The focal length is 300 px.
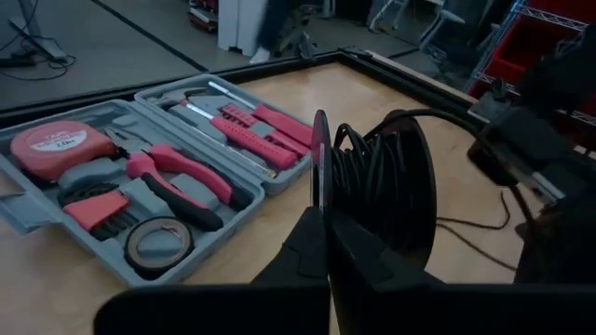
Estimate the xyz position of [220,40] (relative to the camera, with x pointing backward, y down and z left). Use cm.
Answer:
(-271.1, -117.1, 72.0)

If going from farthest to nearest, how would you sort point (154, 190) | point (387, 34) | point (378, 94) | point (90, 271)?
1. point (387, 34)
2. point (378, 94)
3. point (154, 190)
4. point (90, 271)

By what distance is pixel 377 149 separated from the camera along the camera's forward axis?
13.2 cm

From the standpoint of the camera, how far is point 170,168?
270mm

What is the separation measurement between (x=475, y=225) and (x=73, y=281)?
0.367 metres

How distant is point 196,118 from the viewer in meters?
0.332

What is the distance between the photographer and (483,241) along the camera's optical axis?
312 millimetres

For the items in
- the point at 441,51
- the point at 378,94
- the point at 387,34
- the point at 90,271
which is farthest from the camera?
the point at 387,34

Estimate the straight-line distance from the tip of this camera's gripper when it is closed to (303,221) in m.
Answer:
0.020

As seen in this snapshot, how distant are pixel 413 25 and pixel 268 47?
2.596 meters

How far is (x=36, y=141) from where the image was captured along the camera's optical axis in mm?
240

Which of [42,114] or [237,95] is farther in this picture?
[237,95]

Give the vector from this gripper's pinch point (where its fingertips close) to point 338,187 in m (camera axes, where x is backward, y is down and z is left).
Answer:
(-0.016, -0.012, -0.006)

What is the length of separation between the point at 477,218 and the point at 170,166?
0.331 meters

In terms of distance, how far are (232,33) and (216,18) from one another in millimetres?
473

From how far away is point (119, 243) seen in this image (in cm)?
20.2

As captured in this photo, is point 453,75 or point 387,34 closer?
point 453,75

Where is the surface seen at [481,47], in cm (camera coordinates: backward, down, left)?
(-260.9, -106.8, -159.0)

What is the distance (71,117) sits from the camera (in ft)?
0.926

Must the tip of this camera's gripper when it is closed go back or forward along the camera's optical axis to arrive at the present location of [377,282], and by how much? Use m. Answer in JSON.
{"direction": "back", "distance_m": 0.051}

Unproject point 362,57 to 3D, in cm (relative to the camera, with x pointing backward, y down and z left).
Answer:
(-67.2, -25.2, -14.0)

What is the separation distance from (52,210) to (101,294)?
66mm

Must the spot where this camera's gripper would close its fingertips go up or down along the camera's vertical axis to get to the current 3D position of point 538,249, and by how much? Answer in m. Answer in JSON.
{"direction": "down", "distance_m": 0.021}

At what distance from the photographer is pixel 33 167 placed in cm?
22.5

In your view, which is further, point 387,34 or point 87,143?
point 387,34

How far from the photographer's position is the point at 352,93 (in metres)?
0.536

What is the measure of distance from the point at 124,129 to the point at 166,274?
171mm
